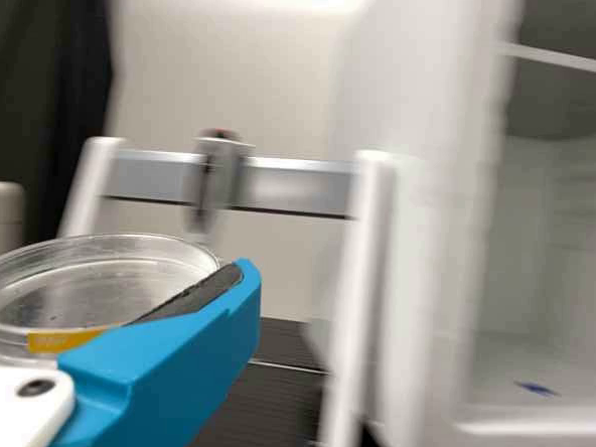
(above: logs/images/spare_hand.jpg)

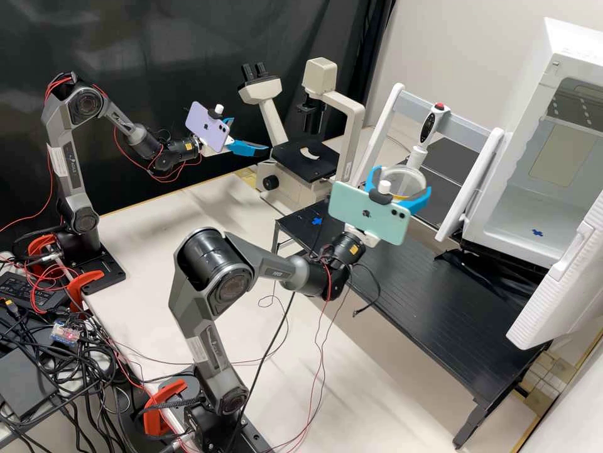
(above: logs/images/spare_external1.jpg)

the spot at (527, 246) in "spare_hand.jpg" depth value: 585 mm.
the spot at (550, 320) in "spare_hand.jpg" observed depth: 561 mm.
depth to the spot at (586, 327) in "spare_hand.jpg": 504 mm.
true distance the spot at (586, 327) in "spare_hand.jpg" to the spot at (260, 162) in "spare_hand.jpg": 402 mm.
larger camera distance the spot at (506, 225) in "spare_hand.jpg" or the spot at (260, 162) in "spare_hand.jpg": The spot at (506, 225) in "spare_hand.jpg".
